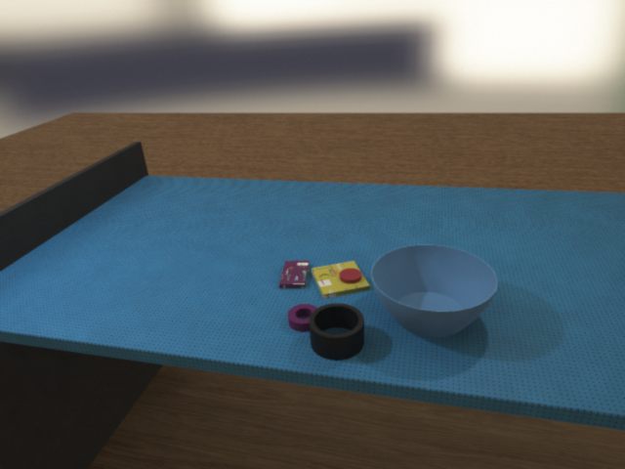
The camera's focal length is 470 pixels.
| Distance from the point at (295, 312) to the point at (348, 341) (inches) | 6 |
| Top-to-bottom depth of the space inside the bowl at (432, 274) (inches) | 3 |
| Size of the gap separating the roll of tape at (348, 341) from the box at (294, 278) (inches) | 5 |
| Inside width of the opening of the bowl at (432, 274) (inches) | 8 |
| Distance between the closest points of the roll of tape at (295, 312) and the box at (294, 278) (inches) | 3 |
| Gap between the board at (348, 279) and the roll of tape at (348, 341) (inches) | 3 |
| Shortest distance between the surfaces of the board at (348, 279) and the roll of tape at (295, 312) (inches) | 2 |
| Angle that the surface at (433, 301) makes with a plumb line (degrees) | 90 |
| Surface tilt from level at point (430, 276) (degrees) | 59 |
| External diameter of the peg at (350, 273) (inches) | 2 |
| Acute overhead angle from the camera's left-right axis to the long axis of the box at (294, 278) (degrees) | 85 |
